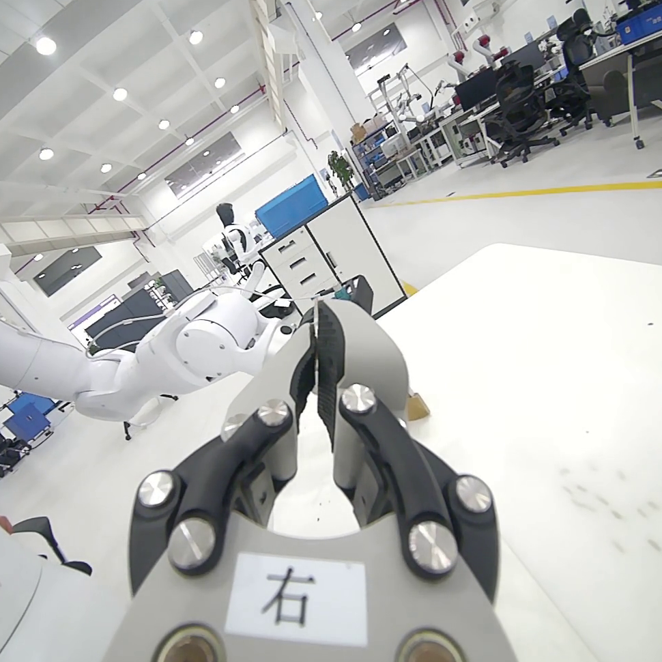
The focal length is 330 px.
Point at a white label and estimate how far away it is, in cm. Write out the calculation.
Position in the image: (280, 598)
Endpoints: (231, 593), (365, 605)
Apparent size = sqrt((365 - 231)^2 + (605 - 593)^2) = 135 px
Real size: about 2.2 cm
Depth = focal length * real size / apparent size = 330 * 2.2 / 135 = 5.4 cm
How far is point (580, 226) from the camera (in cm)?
194.9
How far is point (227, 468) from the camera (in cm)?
7.3
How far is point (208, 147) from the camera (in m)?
6.178
